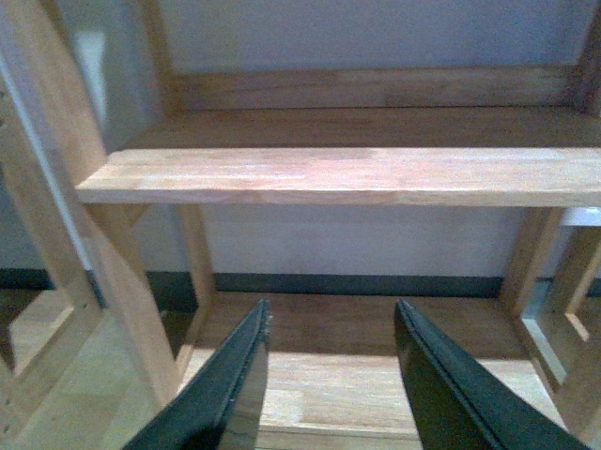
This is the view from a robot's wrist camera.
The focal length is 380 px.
The camera is separated from the spot at x=292, y=365 by 68 centimeters.
The camera's distance to the spot at x=552, y=360 comes out to 66 centimeters.
The camera is separated from the spot at x=467, y=431 by 6 centimeters.
The depth at the spot at x=521, y=279 is 72 centimeters.
When the spot at x=18, y=135 and the spot at x=445, y=76 are compared by camera distance, the farther is the spot at x=18, y=135.
Along the camera's viewing axis, the spot at x=189, y=256 is 74 centimeters out.
